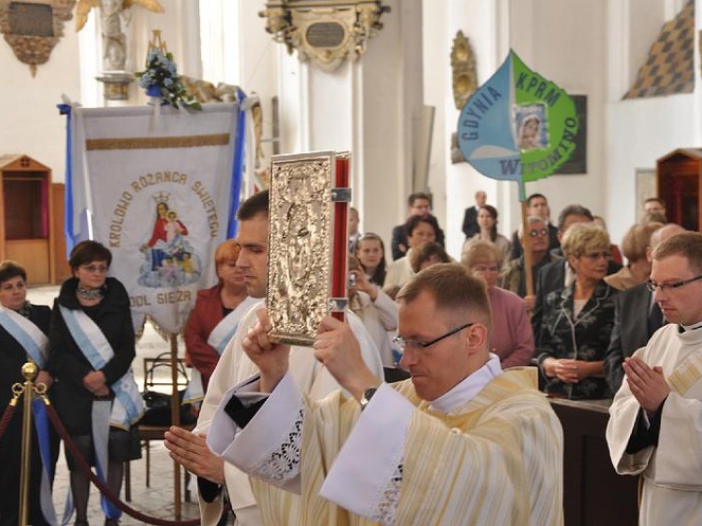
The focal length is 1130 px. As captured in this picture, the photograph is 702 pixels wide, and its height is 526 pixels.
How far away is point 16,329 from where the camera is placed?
6.39 m

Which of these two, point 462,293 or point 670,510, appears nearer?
point 462,293

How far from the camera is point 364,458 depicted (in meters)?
2.44

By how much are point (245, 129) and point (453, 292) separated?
446 centimetres

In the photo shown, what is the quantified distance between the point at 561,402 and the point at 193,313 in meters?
2.51

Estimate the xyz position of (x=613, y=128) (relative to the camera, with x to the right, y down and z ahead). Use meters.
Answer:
(4.00, -2.05, 17.20)

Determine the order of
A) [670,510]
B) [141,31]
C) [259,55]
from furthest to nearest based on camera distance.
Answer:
1. [259,55]
2. [141,31]
3. [670,510]

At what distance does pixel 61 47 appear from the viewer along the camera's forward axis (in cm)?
2448

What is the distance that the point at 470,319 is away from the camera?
2709mm

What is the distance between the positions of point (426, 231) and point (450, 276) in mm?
5632

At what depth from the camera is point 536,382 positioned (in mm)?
2858

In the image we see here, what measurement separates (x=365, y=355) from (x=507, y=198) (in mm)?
12415

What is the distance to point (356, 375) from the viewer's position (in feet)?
8.29

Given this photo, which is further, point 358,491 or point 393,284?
point 393,284

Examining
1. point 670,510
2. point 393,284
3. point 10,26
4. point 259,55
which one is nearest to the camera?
point 670,510

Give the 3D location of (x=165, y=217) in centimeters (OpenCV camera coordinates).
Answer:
(-113, -28, 689)

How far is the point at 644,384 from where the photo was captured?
3.78m

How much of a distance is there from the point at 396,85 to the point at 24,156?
12.1 meters

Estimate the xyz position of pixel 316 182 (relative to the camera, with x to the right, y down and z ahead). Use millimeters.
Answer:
(-83, -190, 2664)

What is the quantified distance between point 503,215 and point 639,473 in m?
11.6

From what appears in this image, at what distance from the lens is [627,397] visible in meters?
4.14

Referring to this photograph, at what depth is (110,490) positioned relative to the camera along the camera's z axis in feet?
19.9

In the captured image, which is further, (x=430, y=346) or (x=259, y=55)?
(x=259, y=55)
